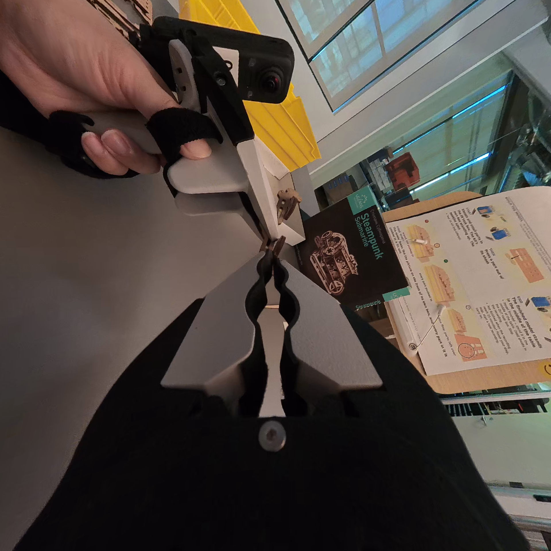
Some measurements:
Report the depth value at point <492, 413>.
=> 3.32 m.
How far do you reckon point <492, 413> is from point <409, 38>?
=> 4.90 m.
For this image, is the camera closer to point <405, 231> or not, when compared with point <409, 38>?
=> Yes.
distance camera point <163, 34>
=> 0.17 m.
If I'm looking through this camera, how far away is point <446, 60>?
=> 2.55 m.
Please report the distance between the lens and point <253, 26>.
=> 0.44 m.
